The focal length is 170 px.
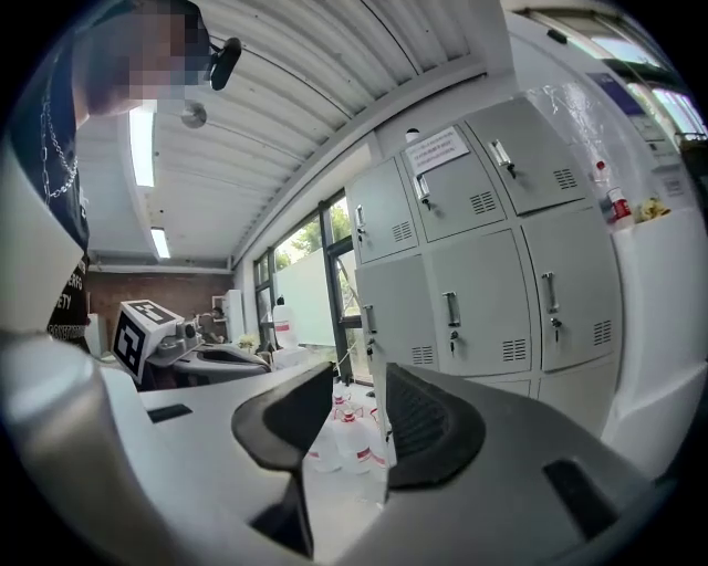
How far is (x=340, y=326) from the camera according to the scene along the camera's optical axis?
6.021ft

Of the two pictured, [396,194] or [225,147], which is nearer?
[396,194]

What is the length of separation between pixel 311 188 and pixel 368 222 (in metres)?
1.462

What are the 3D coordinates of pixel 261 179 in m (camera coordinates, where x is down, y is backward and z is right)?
(-1.326, -1.795, -1.212)

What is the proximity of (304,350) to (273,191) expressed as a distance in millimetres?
2180

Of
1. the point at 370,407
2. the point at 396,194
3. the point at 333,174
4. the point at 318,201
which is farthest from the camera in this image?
the point at 318,201

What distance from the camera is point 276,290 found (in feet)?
9.896

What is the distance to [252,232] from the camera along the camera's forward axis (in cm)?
276.4

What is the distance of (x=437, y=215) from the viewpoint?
0.515 meters

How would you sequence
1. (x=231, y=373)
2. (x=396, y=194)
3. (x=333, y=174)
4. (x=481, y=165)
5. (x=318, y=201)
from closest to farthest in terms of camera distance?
(x=231, y=373) → (x=481, y=165) → (x=396, y=194) → (x=333, y=174) → (x=318, y=201)

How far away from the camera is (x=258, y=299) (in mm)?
3638

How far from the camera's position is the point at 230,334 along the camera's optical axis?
3322 millimetres

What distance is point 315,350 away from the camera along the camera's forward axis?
2294 millimetres

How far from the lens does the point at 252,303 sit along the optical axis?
11.702ft

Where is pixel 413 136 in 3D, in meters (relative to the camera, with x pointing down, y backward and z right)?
(-0.637, -0.571, 0.251)

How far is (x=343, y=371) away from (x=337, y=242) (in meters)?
1.479

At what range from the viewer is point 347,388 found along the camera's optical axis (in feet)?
5.228

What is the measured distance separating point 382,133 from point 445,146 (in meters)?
1.070

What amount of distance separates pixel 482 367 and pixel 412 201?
2.016ft

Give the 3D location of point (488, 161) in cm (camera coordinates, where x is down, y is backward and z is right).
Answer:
(-39.3, -38.7, 43.3)

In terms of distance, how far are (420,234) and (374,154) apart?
1106 mm

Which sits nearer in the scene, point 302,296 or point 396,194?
point 396,194
